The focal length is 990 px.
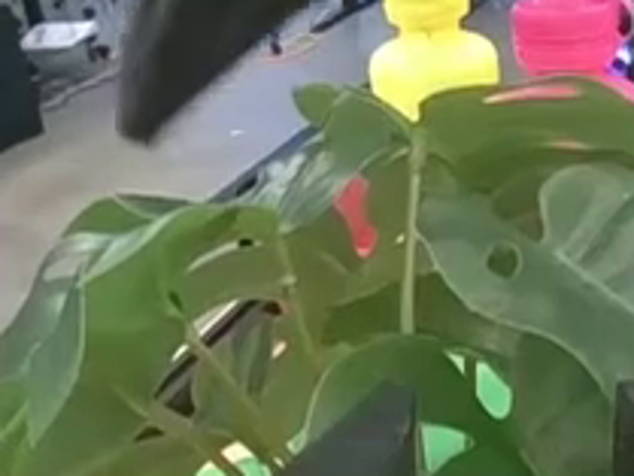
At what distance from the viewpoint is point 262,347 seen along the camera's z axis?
0.529 ft

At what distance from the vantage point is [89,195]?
11.028 feet

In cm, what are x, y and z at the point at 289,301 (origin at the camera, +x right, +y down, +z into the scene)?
(-0.4, 1.0, 15.8)

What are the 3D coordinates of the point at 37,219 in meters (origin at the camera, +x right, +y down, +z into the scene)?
(-0.865, -0.056, 3.223)

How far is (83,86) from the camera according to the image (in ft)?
15.04

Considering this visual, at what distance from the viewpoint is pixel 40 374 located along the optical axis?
149 mm

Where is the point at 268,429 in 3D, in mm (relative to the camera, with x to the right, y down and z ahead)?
(-7, 30, 156)

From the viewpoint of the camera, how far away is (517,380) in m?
0.13

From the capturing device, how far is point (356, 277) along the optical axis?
0.15m

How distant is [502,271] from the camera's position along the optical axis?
0.441 feet

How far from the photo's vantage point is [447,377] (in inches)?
5.19

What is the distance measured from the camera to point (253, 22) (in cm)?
33.5
